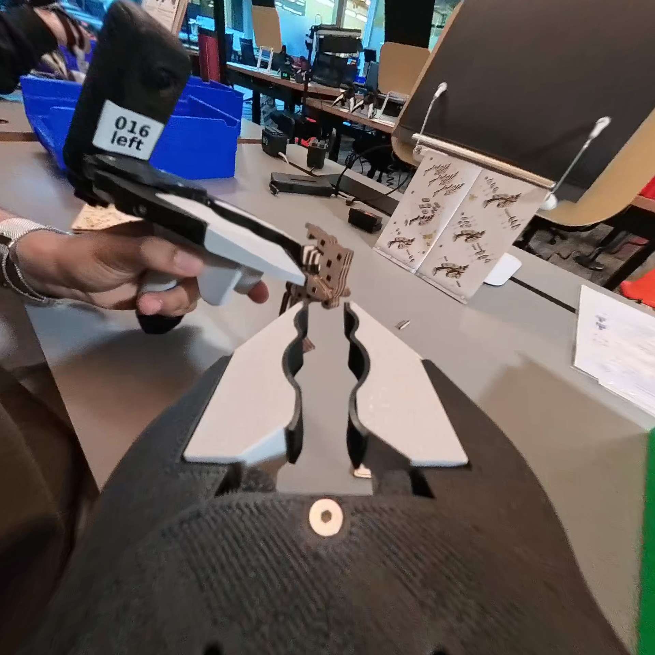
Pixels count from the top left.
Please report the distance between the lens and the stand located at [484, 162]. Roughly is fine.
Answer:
roughly 38cm
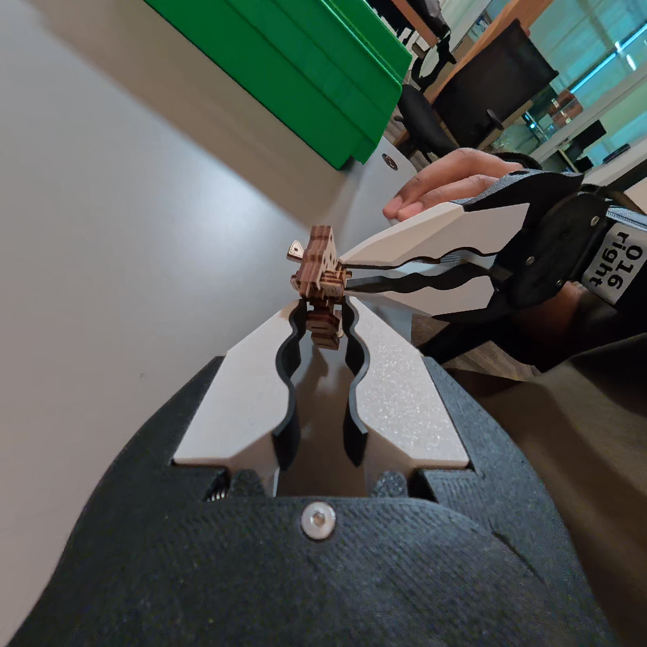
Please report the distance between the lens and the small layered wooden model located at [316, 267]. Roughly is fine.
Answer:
roughly 12cm
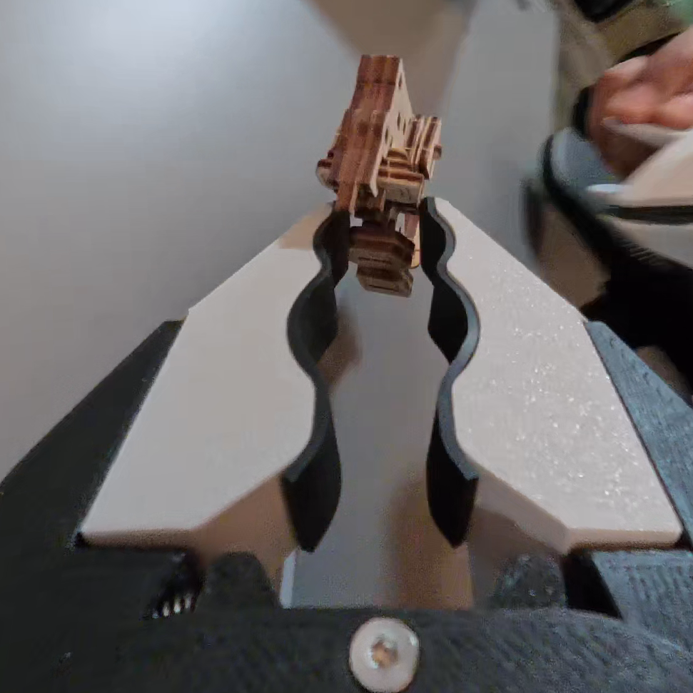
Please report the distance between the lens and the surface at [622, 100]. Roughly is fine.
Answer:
roughly 19cm
